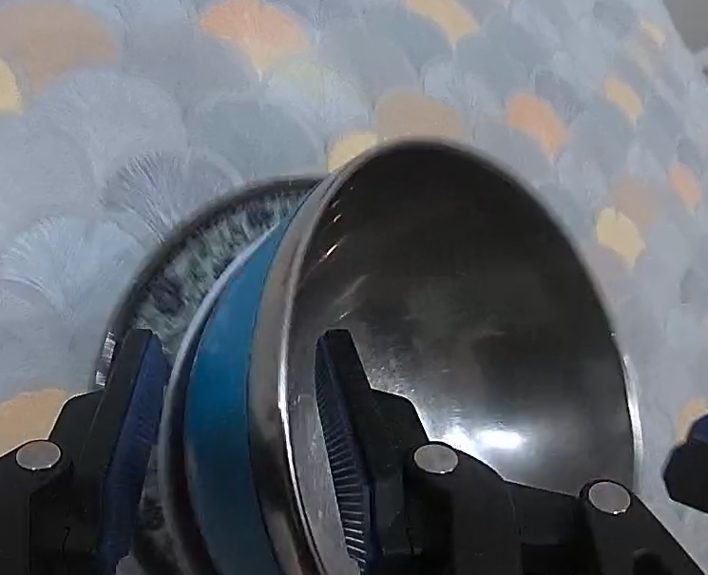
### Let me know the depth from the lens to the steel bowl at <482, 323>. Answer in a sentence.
From where the picture was taken, the steel bowl at <482, 323> is about 6.8 inches away.

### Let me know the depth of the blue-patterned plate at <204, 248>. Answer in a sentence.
From where the picture was taken, the blue-patterned plate at <204, 248> is about 7.5 inches away.

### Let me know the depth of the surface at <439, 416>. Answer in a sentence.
From where the picture was taken, the surface at <439, 416> is about 7.0 inches away.

